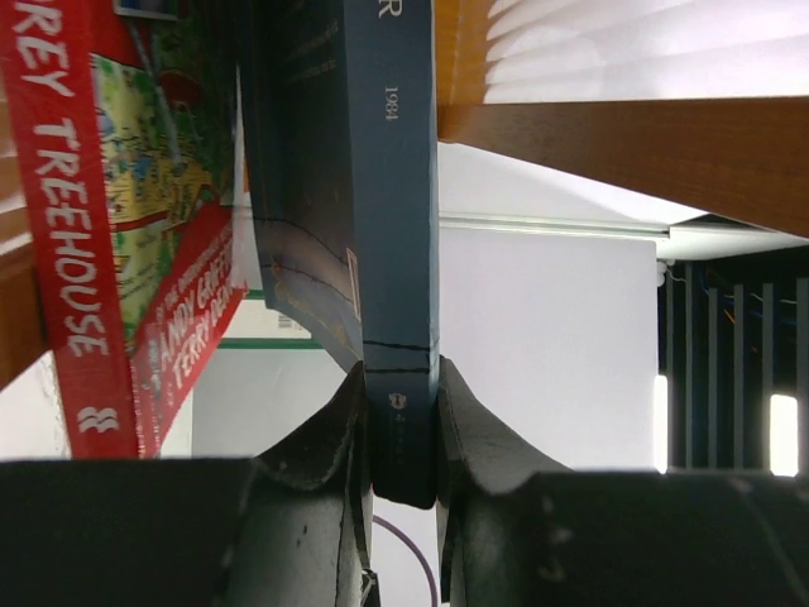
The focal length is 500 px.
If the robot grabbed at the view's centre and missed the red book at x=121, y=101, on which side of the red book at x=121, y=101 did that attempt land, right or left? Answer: right
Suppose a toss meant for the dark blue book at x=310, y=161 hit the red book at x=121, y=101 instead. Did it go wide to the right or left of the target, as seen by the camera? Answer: left
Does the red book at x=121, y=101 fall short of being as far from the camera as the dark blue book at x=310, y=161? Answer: yes
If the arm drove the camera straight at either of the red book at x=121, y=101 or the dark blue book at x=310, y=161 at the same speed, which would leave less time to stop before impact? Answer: the red book
